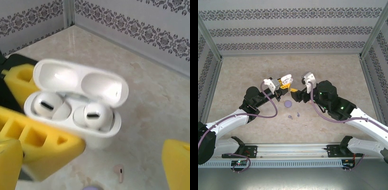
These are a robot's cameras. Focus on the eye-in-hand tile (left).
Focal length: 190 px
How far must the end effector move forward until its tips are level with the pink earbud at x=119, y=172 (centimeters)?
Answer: 18.5 centimeters
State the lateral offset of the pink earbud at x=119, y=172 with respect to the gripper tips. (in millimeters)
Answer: 57 millimeters to the right
